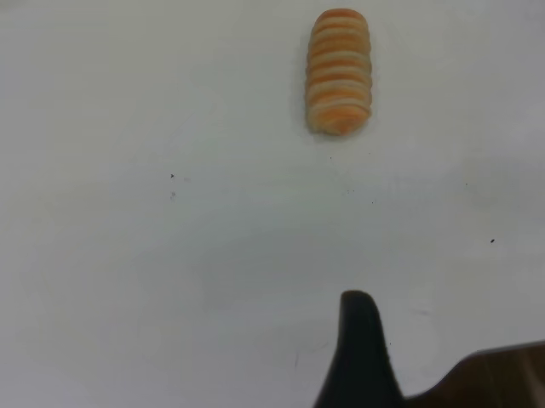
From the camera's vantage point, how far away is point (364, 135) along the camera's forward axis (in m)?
0.514

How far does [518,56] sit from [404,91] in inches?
4.96

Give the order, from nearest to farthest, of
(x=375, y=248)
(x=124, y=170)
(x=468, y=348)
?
(x=468, y=348) → (x=375, y=248) → (x=124, y=170)

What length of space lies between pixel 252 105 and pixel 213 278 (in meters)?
0.191

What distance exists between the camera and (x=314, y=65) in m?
0.523

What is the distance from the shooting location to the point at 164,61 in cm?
57.5

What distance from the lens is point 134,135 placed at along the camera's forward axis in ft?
1.747

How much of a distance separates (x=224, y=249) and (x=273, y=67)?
0.216 m

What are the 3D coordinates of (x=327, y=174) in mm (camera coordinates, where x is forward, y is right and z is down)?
(496, 47, -34)

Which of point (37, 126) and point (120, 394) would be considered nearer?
point (120, 394)

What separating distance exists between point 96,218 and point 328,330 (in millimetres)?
425

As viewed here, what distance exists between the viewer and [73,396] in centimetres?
41.7

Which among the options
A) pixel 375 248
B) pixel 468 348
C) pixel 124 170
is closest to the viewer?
pixel 468 348

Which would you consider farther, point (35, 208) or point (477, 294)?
point (35, 208)

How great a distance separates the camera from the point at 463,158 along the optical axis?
495 mm

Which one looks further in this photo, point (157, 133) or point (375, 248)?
point (157, 133)

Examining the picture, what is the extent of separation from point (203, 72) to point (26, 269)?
265 mm

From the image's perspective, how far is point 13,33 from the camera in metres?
0.610

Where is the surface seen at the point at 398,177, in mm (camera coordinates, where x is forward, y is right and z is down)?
(490, 113, -31)

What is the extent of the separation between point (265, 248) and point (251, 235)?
0.019 m

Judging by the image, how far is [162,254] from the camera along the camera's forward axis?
46.9 centimetres

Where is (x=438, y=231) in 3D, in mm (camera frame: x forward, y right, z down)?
(462, 141, 19)

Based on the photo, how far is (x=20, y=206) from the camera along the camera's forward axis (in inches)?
19.77
